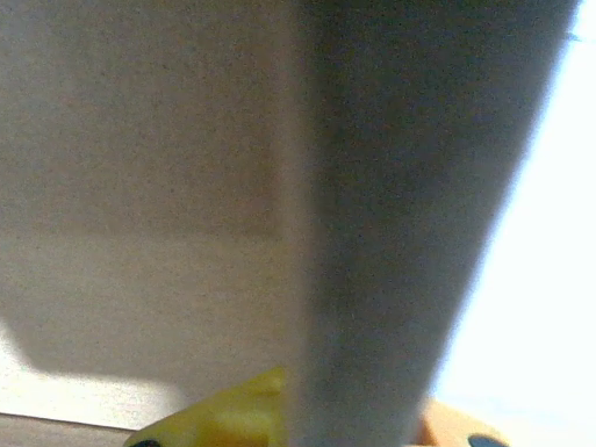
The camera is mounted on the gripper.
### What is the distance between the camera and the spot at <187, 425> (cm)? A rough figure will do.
7

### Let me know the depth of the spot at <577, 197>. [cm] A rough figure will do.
23

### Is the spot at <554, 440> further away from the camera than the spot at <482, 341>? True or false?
False.

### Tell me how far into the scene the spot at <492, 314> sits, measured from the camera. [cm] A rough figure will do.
18

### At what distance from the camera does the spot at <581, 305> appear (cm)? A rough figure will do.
19

